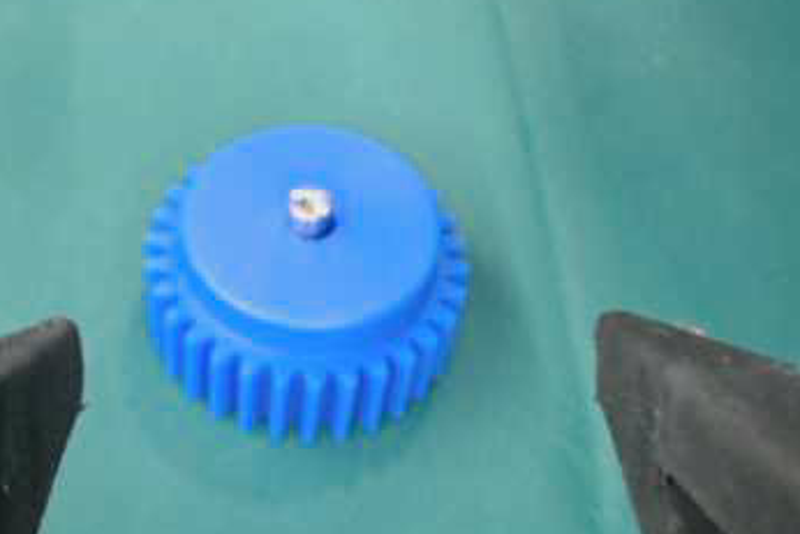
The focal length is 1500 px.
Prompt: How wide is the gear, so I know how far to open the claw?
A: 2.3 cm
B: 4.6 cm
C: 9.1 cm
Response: C

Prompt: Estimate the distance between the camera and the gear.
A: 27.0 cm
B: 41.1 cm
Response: B

